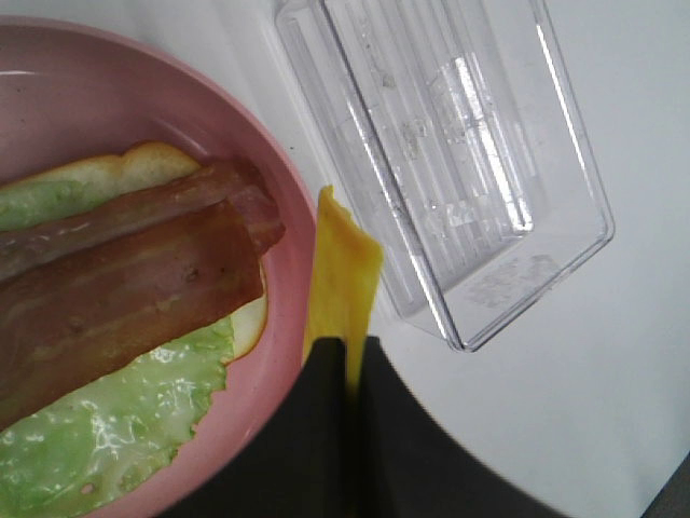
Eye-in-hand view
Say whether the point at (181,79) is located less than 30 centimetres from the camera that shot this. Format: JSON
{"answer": true}
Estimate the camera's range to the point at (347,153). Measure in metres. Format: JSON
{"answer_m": 0.276}
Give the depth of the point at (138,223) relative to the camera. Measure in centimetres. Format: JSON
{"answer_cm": 19.2}
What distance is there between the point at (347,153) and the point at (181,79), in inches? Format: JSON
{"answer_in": 3.8}
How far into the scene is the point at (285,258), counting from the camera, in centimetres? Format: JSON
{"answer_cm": 24.3}
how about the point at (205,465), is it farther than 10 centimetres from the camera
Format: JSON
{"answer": true}
